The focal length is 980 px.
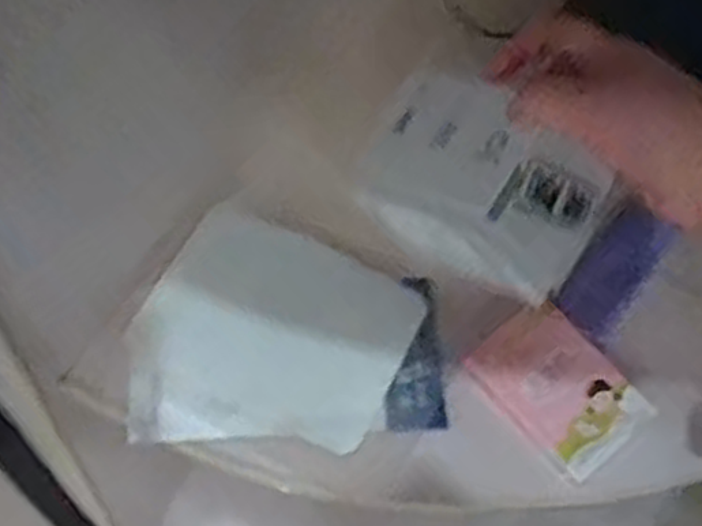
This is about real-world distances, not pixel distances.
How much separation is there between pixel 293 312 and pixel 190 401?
0.081m

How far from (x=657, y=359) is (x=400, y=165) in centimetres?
23.9

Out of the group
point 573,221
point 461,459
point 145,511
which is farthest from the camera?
point 145,511

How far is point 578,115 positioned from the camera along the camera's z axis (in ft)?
1.354

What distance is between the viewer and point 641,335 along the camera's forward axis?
1.993ft

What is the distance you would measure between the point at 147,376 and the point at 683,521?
837mm

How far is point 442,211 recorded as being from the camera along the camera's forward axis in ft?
1.468

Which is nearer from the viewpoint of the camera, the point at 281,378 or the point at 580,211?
the point at 580,211

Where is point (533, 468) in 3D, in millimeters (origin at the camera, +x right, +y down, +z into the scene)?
(106, 119, 569)

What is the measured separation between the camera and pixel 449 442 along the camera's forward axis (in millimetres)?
569

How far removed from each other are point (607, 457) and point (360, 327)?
0.161m

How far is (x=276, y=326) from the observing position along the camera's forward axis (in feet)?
1.913

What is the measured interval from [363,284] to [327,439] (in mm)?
100

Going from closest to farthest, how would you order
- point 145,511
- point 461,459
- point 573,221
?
point 573,221 → point 461,459 → point 145,511

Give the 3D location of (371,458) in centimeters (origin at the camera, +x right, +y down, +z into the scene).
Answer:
(1.2, 11.2, 55.9)

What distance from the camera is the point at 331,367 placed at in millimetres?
575

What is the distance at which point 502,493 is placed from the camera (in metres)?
0.563

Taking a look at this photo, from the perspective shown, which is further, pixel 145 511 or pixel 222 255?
pixel 145 511

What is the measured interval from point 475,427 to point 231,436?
14.2 cm

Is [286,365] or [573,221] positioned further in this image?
[286,365]

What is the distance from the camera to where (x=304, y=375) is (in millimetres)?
571

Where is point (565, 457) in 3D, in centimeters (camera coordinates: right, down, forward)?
(12.4, 11.2, 56.9)

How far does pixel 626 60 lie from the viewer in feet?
1.364
